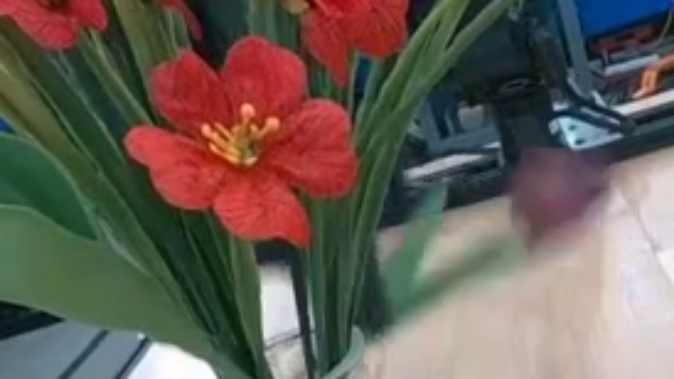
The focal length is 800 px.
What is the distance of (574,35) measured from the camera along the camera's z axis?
10.687ft

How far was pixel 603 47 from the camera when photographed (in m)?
3.722

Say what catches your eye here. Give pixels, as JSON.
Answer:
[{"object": "red flowers", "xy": [252, 126]}]

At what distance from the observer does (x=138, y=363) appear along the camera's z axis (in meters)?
0.662

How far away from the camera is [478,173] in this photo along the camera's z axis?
76.2 cm

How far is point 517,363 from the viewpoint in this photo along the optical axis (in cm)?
44.9

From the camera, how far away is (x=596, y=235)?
58.3 cm

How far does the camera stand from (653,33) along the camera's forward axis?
368.4 cm

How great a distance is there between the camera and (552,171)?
0.746m
